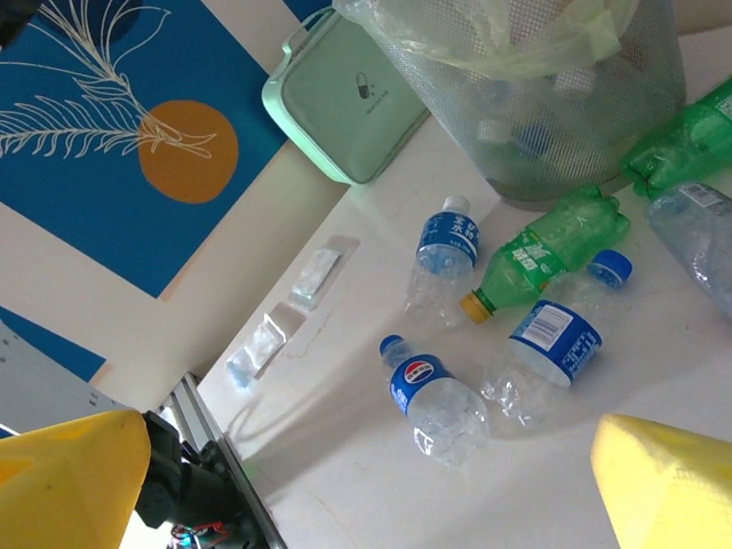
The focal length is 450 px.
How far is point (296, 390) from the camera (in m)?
0.574
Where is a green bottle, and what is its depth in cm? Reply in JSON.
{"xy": [583, 225], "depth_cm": 38.3}
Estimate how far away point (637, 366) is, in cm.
33.4
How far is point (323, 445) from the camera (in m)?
0.488
